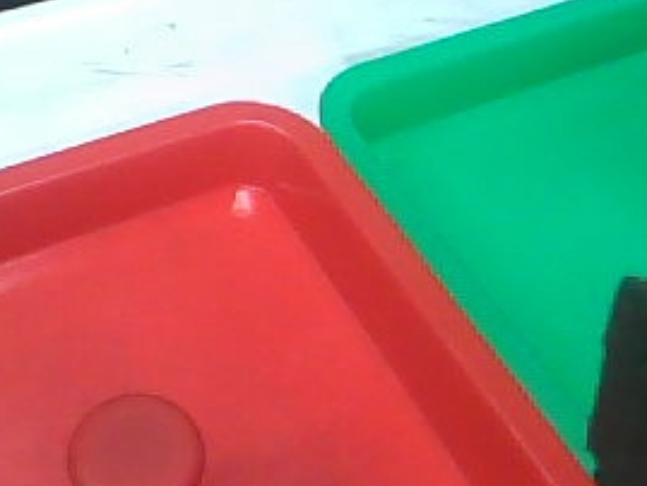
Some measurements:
Figure out whether the surface at 470,97 or the surface at 75,395 is nearer the camera. Answer: The surface at 75,395 is closest.
Figure out whether the surface at 431,46 or the surface at 467,289 is nearer the camera. Answer: The surface at 467,289 is closest.
Distance of the surface at 169,244 from the lens? A rough figure will do. Answer: Maybe 48 centimeters.
Less than 72 centimeters from the camera: is that where the surface at 357,342 is? Answer: yes
Find the depth of the surface at 66,388. A rough figure will do. Answer: 43 centimeters.
What is the true 3D distance from the surface at 470,97 to the surface at 467,289? A rough figure will do. Answer: Roughly 13 centimeters.
How far apart are the surface at 169,244 and the surface at 66,388 in real space, point to point? A rough figure will do. Answer: Close to 8 centimeters.
